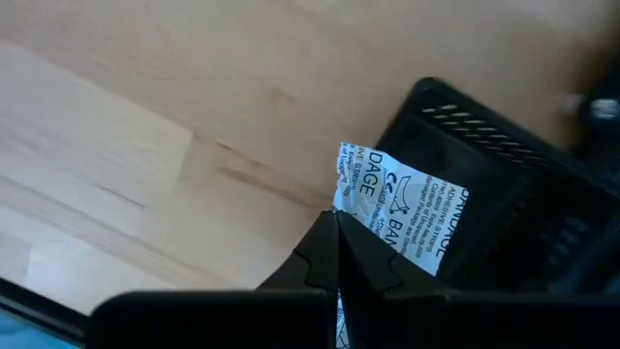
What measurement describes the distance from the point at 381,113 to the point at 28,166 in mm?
250

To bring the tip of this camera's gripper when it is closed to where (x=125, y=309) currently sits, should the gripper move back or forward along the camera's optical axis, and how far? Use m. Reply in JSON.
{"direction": "back", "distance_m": 0.075}

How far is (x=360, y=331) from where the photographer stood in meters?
0.075

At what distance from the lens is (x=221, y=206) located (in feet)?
0.711

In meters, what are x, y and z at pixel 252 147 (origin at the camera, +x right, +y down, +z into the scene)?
(-0.036, -0.016, 0.202)

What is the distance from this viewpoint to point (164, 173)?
0.214m

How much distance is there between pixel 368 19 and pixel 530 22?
3.35 inches

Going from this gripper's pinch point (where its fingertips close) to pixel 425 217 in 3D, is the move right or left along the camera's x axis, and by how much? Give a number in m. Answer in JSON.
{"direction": "right", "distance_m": 0.033}

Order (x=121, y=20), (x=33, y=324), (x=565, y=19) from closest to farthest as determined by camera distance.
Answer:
(x=565, y=19)
(x=121, y=20)
(x=33, y=324)

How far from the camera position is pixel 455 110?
145mm

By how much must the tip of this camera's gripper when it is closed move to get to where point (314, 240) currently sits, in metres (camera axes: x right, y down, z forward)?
(-0.009, -0.001, -0.028)

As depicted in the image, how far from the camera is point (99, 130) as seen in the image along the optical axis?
0.211 metres

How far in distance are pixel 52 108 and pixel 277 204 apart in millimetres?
165

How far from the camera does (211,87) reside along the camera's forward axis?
19.4 cm

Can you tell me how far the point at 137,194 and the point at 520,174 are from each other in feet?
0.823

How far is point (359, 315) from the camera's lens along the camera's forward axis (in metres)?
0.075

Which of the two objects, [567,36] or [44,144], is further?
[44,144]

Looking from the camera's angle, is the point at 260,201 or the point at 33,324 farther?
the point at 33,324

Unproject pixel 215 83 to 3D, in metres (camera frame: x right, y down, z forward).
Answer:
(-0.057, -0.055, 0.194)

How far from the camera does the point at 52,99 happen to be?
0.208 metres

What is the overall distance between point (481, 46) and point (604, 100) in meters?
0.063

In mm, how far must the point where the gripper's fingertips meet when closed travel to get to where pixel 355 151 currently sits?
27

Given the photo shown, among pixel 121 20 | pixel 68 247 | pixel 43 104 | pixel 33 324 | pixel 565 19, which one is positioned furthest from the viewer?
pixel 33 324

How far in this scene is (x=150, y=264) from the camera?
0.237 metres

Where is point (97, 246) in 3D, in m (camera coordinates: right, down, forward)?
(-0.161, 0.056, 0.238)

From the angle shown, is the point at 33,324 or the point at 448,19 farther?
the point at 33,324
